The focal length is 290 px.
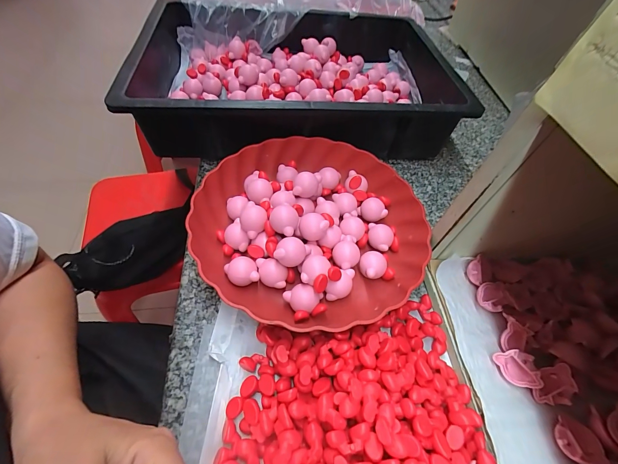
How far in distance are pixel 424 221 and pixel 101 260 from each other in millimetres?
545

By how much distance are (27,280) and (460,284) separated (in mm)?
412

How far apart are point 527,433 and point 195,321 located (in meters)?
0.30

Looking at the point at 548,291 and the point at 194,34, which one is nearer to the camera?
the point at 548,291

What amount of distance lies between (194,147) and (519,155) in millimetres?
353

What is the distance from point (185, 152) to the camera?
1.288 ft

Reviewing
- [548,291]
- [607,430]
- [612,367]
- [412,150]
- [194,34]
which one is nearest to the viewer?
[607,430]

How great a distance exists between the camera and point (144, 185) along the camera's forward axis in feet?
2.29

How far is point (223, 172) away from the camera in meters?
0.34

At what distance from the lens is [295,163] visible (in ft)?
1.24

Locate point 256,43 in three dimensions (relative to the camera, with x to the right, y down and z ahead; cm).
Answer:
(-9.5, -34.0, 53.0)

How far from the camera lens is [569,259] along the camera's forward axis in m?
0.32

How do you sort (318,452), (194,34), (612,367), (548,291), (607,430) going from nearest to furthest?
(318,452) < (607,430) < (612,367) < (548,291) < (194,34)

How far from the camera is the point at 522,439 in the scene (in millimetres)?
233

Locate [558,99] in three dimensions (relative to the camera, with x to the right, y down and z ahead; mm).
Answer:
(141, -75, 166)

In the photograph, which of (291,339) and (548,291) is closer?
(291,339)

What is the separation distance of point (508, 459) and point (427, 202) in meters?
0.28

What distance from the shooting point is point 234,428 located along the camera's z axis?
0.744 ft

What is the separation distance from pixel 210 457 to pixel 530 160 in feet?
1.04

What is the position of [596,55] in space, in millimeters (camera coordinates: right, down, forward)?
(145, -89, 148)

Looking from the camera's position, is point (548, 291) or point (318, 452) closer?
point (318, 452)

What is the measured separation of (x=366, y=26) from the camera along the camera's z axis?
54.1cm

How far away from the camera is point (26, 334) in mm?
219
